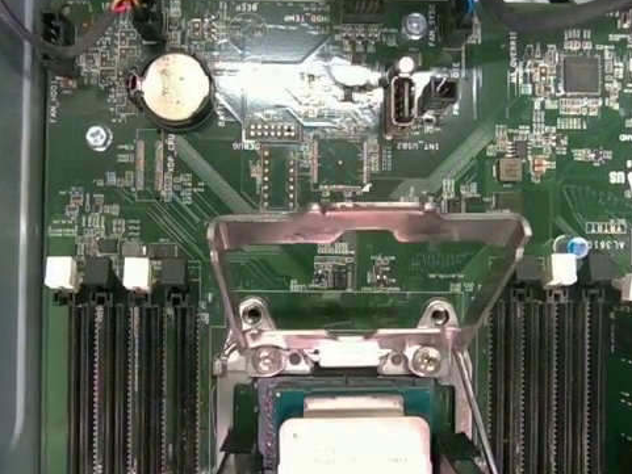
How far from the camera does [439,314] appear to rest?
0.158 m

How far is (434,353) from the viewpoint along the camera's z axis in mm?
154

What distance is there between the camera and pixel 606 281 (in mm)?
142

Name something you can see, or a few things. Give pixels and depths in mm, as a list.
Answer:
- board [288,128]: 159 mm

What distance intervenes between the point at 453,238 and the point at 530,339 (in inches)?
1.50

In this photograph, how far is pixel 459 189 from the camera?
16.0 cm

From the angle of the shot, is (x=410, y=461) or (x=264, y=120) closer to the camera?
(x=410, y=461)

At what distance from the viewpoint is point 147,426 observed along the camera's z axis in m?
0.153

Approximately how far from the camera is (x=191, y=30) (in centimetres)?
16.0

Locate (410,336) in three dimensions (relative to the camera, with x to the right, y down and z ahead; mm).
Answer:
(28, 30, 155)

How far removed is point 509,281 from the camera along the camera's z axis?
0.153 meters

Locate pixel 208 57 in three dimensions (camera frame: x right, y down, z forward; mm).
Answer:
(-33, -55, 160)

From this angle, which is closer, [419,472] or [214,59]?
[419,472]

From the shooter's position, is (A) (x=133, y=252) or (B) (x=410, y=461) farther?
(A) (x=133, y=252)

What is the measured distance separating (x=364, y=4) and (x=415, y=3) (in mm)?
17

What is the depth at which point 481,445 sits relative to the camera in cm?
15.5

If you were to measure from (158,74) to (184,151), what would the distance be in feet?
0.077

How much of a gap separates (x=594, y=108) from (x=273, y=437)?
0.140 metres
